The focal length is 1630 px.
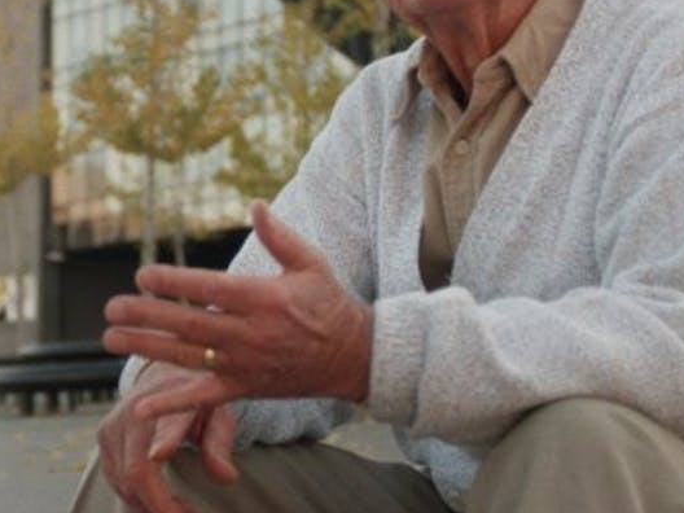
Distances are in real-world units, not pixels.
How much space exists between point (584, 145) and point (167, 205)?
39.8 metres

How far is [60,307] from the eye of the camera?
51.5m

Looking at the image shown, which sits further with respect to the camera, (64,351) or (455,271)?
(64,351)

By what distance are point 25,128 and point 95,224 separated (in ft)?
49.1

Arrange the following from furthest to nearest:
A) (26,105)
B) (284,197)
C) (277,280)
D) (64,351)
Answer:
(26,105) > (64,351) > (284,197) > (277,280)

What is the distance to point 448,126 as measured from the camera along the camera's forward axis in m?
2.48

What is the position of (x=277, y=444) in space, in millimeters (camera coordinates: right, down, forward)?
(-92, 267, 2315)

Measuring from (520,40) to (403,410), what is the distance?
0.72m

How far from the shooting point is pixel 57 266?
169 ft

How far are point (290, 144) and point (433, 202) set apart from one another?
2041 centimetres

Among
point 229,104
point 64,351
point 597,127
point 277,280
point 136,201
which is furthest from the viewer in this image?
point 136,201

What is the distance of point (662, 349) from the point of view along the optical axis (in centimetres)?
185

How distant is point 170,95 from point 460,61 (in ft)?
80.4

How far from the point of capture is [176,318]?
1856 millimetres

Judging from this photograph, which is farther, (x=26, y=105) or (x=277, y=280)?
(x=26, y=105)

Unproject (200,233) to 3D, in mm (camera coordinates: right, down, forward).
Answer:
(-3582, -572, 40942)

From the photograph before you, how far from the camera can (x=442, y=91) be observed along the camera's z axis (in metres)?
2.52

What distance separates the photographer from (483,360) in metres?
1.81

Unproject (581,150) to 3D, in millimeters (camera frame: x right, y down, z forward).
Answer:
(324, -145, 2265)

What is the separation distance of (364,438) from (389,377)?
903 centimetres

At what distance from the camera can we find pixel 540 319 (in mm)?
1853

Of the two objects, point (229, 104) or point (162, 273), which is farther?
point (229, 104)

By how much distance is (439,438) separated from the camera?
194 cm
